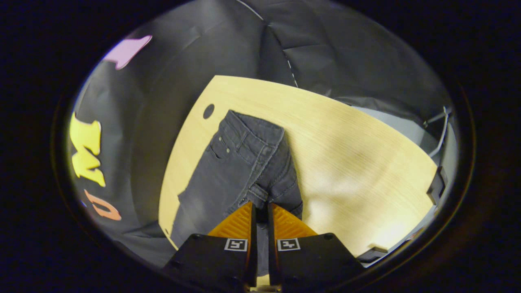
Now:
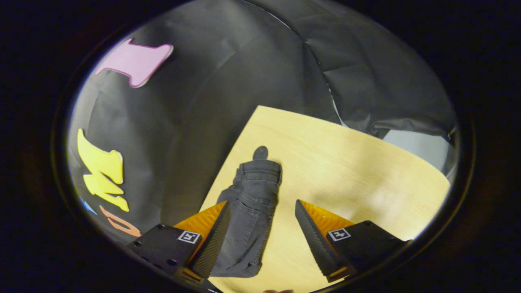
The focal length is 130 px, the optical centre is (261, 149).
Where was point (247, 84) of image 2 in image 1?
[206, 60]
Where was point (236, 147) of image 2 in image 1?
[194, 111]
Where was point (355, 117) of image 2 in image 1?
[314, 92]
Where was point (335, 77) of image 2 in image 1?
[295, 54]
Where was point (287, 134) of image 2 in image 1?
[227, 95]
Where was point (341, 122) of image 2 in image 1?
hidden
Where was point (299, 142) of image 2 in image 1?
[234, 98]
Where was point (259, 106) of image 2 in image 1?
[216, 76]
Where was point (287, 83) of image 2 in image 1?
[242, 58]
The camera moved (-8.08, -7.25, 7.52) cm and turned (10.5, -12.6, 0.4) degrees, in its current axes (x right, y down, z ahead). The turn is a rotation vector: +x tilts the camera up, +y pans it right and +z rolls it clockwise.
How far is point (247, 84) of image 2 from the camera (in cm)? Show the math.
Same point in image 1: (206, 60)
Lens distortion: too large to triangulate
Depth by eye ≈ 39.2 cm
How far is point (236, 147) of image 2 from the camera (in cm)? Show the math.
Same point in image 1: (194, 111)
Lens distortion: too large to triangulate
Depth by eye ≈ 43.9 cm
